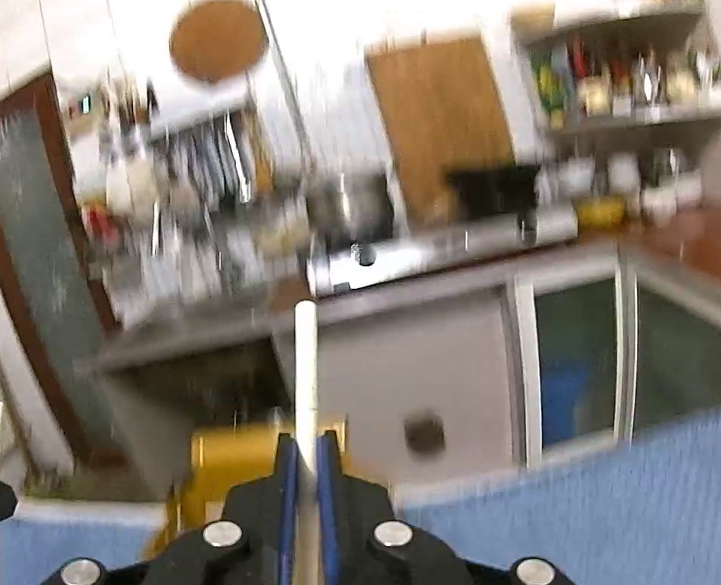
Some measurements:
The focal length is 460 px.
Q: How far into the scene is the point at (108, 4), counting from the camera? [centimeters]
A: 137.9 cm
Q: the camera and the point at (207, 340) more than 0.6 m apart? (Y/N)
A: Y
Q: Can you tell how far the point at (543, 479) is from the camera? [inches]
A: 15.2 in
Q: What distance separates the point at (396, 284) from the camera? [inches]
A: 43.0 in
